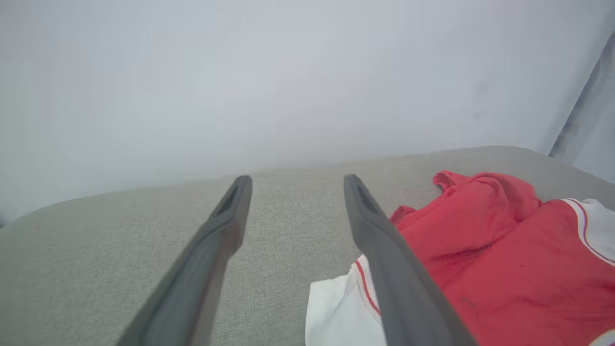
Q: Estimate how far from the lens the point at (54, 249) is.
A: 272 mm
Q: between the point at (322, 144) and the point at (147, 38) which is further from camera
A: the point at (322, 144)
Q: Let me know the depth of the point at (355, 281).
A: 226 mm
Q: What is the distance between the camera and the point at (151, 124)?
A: 526 mm
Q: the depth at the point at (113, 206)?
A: 352 mm
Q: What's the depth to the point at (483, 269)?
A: 222 mm
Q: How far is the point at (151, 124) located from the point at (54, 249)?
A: 324 mm
